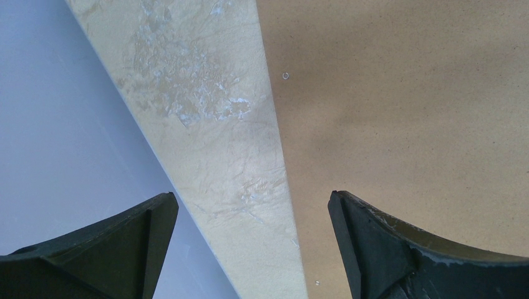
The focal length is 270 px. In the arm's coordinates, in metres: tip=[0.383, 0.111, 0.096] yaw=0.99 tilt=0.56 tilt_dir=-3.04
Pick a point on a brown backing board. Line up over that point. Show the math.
Brown backing board: pixel (401, 98)
Spot straight below the gripper: (294, 147)
Gap right in the picture ≈ 0.070 m
Gap up in the picture ≈ 0.046 m
Picture right, in the arm's axes = (cos(yaw), sin(yaw)) = (cos(0.99), sin(0.99)) = (0.549, 0.836)
Picture up, in the arm's axes = (-sin(yaw), cos(yaw)) = (-0.836, 0.549)
Move = gap right × picture right + gap up × picture up = 0.070 × (0.549, 0.836) + 0.046 × (-0.836, 0.549) = (0.000, 0.084) m
Target = tip + move = (0.383, 0.111) + (0.000, 0.084) = (0.383, 0.195) m
Length of the move = √(0.000² + 0.084²) = 0.084 m
Lined up to begin with (within 0.02 m)? 0.084 ≥ 0.02, so no
